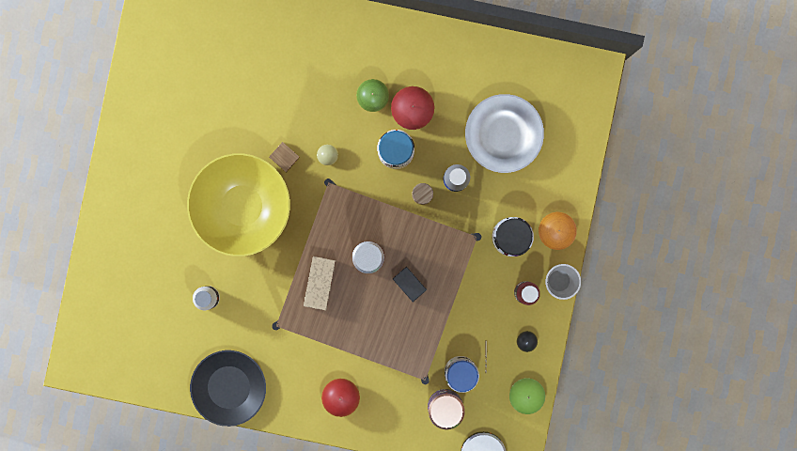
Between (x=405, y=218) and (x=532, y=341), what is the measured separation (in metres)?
0.427

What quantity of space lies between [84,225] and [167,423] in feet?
2.757

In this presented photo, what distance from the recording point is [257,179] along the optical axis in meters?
3.660

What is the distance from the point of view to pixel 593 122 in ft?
12.054

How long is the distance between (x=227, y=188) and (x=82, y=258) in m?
0.305

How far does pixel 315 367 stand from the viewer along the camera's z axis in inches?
144.46

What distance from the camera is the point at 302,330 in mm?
3358

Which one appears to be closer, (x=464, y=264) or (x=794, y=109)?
(x=464, y=264)

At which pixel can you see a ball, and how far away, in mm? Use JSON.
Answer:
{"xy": [327, 154], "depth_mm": 3633}

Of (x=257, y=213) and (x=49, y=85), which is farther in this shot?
(x=49, y=85)

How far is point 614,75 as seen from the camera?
144.68 inches

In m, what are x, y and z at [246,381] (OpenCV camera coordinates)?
(-0.285, 0.294, 3.665)

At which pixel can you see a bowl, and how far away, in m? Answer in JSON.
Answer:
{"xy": [504, 133], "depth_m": 3.670}

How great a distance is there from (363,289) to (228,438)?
1.132m

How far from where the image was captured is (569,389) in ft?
14.376

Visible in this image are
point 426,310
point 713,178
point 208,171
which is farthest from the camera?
point 713,178

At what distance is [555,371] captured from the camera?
144.47 inches

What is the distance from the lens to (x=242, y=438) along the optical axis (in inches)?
172.46

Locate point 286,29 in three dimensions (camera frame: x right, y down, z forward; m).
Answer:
(-0.212, -0.369, 3.675)
